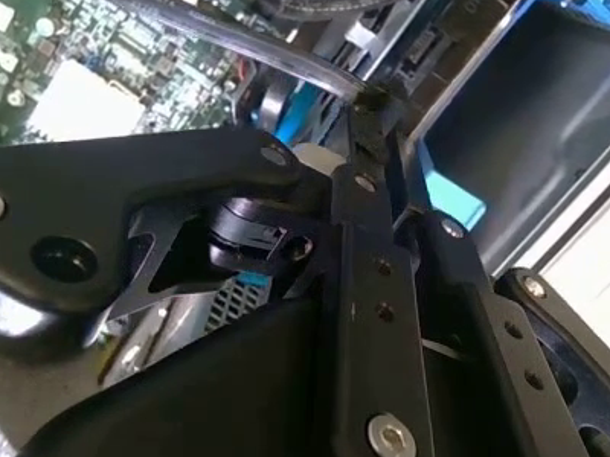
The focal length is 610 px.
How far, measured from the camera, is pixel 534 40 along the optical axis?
0.260 m

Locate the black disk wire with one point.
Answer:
(194, 12)

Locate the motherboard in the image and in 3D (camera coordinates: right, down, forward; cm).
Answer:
(5, 12), at (-14.4, -10.4, 29.3)

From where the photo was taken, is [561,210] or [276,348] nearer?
[276,348]

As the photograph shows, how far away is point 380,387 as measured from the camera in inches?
2.81

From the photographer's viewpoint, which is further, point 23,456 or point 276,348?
point 276,348

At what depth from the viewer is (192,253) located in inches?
4.11

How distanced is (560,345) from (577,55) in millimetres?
158

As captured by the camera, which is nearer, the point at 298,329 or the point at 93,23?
the point at 298,329

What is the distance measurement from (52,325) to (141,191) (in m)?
0.025

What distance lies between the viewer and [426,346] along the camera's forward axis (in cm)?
9.1

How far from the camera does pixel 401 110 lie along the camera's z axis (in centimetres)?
15.5

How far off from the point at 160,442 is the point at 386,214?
6.2 centimetres

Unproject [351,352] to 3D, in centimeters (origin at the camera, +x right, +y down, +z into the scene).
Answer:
(0.6, 1.5, 7.4)

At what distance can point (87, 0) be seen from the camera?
29.0 centimetres

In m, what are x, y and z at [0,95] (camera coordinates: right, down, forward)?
(-0.154, -0.068, 0.312)

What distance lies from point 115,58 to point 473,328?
0.262 m

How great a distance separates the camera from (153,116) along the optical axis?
0.313 metres

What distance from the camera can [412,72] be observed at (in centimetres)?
17.1
